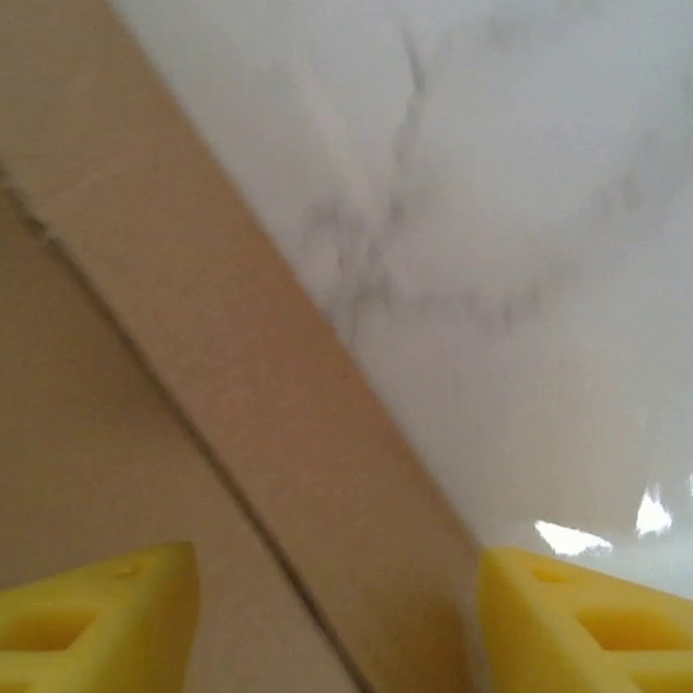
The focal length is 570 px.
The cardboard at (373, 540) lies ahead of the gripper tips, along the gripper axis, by 1.0 cm.
